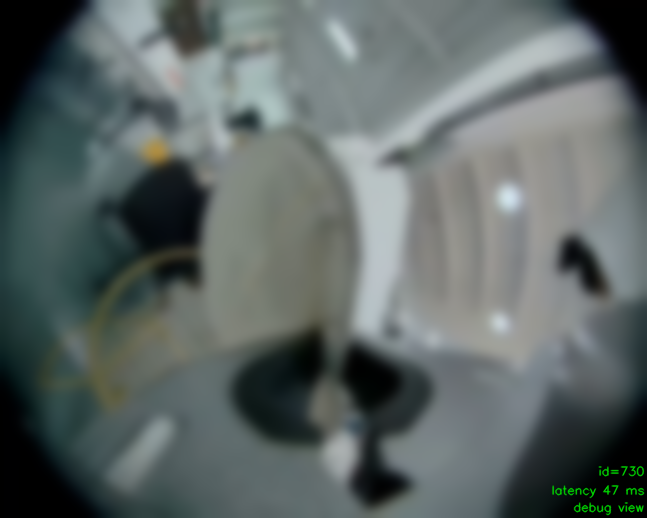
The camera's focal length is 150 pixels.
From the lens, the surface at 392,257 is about 10.9 feet away.
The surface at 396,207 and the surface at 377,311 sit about 8.1 feet from each other.
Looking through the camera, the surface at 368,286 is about 10.6 feet away.
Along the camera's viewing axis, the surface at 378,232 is 10.2 feet out.
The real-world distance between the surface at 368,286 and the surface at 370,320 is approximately 3.1 feet.
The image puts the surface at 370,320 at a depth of 11.4 feet.
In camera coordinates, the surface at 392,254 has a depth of 10.8 feet.
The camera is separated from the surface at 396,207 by 10.5 feet.
